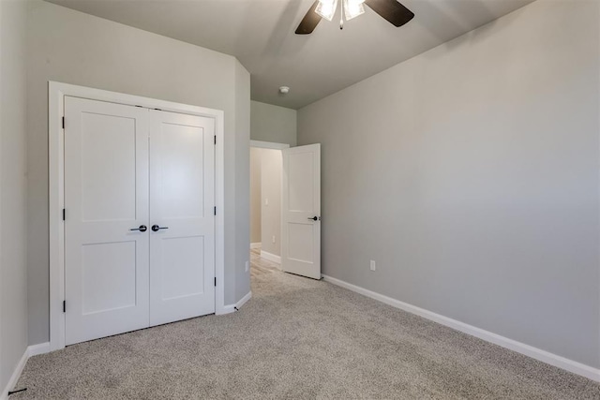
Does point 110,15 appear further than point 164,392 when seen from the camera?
Yes

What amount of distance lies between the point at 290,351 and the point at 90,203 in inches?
82.3

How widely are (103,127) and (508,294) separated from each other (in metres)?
3.73

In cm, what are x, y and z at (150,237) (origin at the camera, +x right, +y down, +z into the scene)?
(-141, 35, 266)

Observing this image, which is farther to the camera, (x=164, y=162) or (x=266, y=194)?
(x=266, y=194)

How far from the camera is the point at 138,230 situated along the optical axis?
2.60 meters

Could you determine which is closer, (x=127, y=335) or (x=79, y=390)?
(x=79, y=390)

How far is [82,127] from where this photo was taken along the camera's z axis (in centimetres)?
237

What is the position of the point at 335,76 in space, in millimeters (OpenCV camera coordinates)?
(442, -1555, 3551)

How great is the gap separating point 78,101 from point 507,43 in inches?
142

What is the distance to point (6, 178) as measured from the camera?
177cm

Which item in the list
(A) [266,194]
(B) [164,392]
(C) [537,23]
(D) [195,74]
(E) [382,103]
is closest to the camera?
(B) [164,392]

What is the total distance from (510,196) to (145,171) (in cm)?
320

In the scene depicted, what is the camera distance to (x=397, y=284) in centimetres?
325

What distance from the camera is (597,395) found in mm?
1789

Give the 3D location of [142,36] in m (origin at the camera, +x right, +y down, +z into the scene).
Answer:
(-1.46, -1.52, 2.61)

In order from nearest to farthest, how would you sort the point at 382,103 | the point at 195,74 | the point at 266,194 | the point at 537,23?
the point at 537,23
the point at 195,74
the point at 382,103
the point at 266,194

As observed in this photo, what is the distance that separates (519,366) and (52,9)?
4.54 metres

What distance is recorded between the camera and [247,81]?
3430mm

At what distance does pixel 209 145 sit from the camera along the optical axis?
2961 millimetres

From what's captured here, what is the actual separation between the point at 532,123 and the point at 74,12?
3.81 meters

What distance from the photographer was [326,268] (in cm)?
430

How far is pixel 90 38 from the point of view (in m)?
2.40
